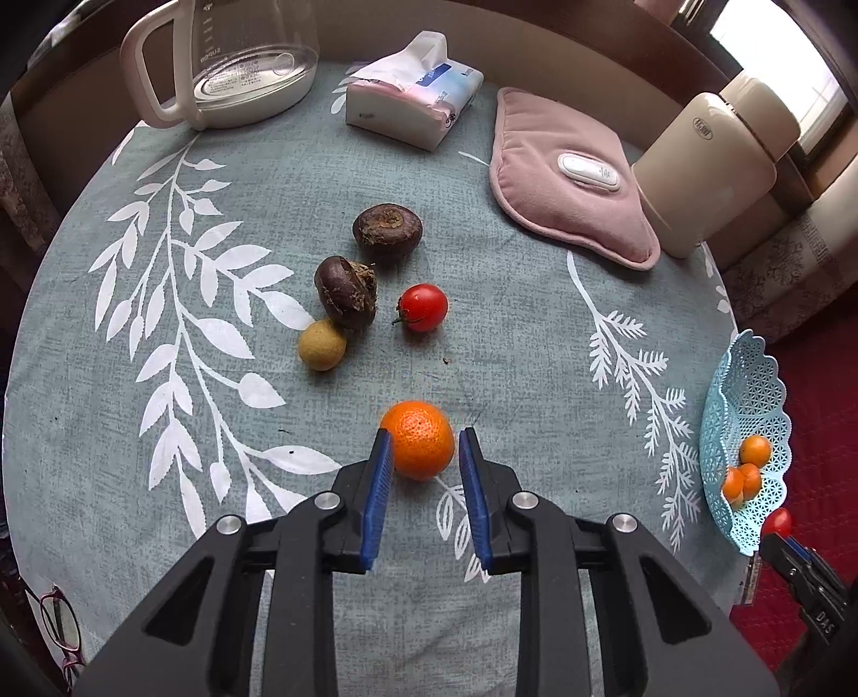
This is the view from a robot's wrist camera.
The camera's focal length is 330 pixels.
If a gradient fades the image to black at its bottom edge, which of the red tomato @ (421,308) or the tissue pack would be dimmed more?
the red tomato

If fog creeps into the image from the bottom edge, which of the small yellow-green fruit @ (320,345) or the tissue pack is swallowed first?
the small yellow-green fruit

